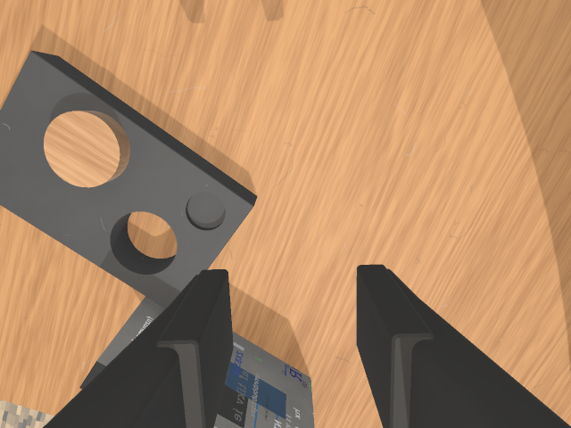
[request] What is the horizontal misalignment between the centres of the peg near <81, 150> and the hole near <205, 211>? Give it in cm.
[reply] 7.9
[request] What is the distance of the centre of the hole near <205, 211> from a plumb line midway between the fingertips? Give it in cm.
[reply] 5.7
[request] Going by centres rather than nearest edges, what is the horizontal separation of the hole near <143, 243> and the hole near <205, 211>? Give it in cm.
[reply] 4.8
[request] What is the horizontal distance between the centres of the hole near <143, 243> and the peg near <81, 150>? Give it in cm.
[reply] 6.8
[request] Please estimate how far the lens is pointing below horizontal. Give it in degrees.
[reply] 74
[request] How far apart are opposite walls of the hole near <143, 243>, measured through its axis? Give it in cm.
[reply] 4.5
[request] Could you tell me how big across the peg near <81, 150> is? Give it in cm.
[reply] 4.4
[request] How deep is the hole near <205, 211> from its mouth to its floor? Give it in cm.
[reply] 0.5
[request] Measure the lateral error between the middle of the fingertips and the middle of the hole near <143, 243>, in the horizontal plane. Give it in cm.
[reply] 10.4
